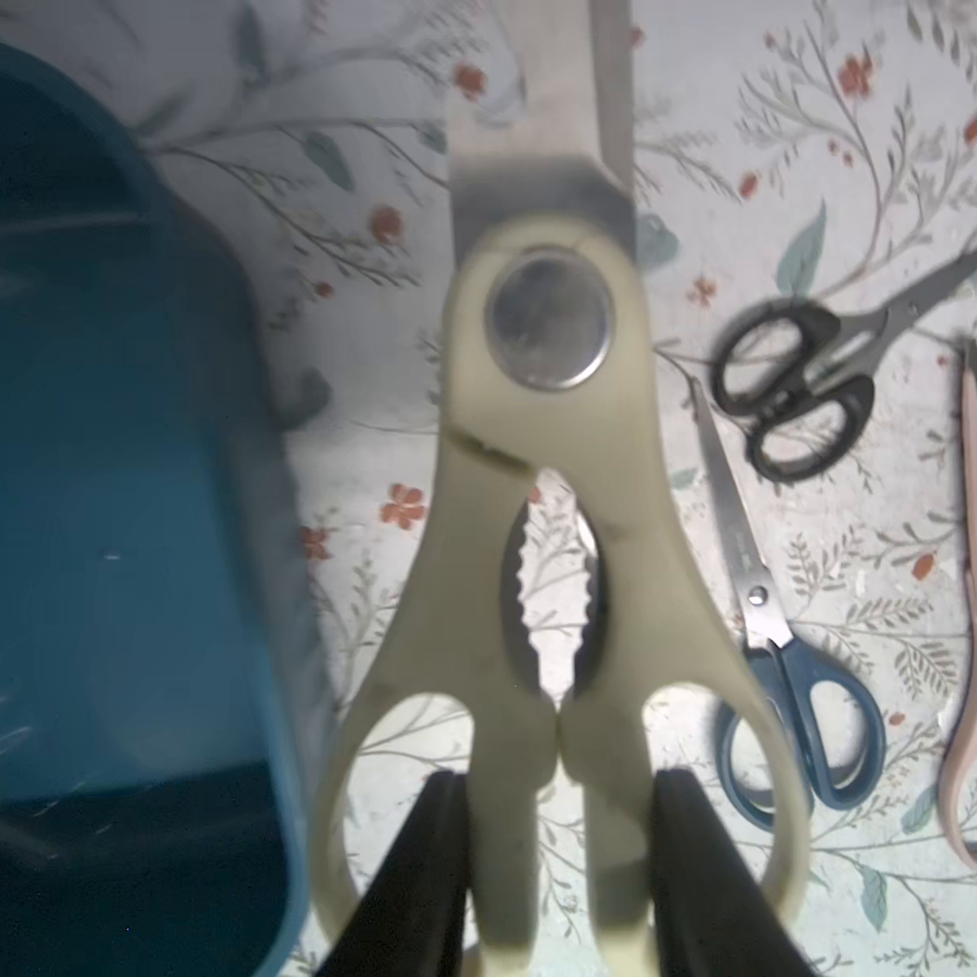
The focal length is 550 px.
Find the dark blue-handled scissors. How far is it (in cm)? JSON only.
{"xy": [790, 666], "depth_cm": 21.0}
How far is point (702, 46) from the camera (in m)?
0.19
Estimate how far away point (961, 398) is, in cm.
20.9
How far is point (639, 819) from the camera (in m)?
0.08
